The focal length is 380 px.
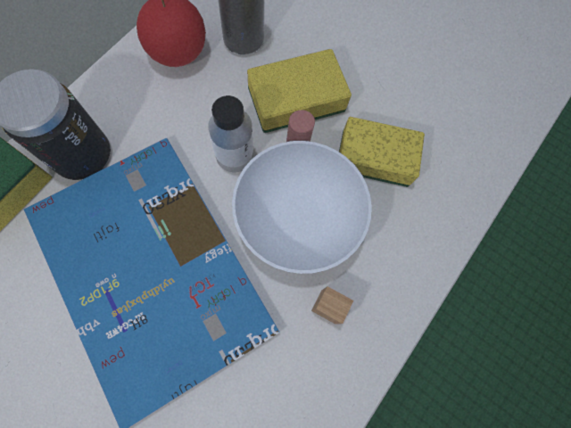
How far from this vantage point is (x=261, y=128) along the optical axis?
45.8 centimetres

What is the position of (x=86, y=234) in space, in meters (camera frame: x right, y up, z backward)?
(-0.210, -0.021, -0.395)

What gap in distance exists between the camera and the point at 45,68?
751mm

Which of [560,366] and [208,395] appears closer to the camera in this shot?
[208,395]

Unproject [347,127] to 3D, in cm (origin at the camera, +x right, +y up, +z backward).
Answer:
(6.9, 9.6, -43.0)

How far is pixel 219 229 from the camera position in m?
0.406

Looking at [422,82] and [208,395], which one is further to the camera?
[422,82]

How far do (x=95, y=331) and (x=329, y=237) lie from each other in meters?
0.256

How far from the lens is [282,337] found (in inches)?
15.38

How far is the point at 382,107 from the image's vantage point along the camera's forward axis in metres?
0.478

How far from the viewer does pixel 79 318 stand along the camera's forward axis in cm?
37.0

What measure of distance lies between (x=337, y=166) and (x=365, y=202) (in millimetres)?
51

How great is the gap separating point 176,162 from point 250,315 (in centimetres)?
18.7

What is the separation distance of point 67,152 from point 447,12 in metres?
0.511

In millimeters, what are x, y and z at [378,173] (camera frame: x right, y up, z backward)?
(104, 45, -429)

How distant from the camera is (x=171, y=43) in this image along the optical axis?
421mm

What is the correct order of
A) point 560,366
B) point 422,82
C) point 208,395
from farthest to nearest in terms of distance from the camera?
point 560,366 > point 422,82 > point 208,395

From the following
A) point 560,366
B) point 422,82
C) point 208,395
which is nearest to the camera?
point 208,395

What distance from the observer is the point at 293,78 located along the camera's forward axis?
44.1 centimetres

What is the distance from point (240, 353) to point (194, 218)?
146mm

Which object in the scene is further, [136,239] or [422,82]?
[422,82]

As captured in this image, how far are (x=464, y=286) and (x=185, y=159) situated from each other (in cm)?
117.4

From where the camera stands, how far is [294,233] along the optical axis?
0.419 metres
